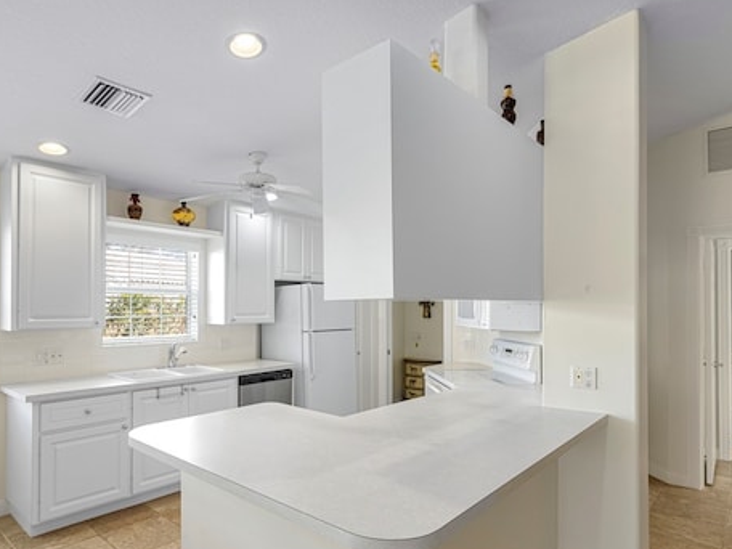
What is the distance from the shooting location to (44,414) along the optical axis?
285 centimetres

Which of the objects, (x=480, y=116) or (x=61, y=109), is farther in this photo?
(x=61, y=109)

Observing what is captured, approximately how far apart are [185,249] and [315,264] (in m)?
1.40

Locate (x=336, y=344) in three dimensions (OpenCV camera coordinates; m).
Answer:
(-0.33, 0.73, 4.95)

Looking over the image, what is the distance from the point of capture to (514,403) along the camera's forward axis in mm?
2560

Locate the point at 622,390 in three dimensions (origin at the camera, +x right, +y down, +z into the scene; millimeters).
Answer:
(1142, 532, 2286)

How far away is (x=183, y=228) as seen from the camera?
4.16 meters

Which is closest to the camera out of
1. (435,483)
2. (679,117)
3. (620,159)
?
(435,483)

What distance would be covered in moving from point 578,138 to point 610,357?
1035mm

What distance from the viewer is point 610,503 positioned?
2309 mm

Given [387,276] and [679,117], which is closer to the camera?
[387,276]

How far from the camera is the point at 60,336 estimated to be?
3477 mm

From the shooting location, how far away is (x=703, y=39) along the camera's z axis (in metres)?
2.47

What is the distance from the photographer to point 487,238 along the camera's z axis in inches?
80.6

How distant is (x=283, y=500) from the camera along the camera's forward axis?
4.21 feet

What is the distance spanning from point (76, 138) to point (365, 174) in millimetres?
2259

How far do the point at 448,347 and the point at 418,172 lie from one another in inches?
117

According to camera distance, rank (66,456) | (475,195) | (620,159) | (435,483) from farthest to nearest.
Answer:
(66,456), (620,159), (475,195), (435,483)

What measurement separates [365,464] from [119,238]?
333cm

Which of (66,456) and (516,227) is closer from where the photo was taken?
(516,227)

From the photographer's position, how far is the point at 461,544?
66.5 inches

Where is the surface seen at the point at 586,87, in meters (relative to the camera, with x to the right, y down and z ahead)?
(1.01, -0.87, 2.42)

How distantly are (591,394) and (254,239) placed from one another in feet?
10.6
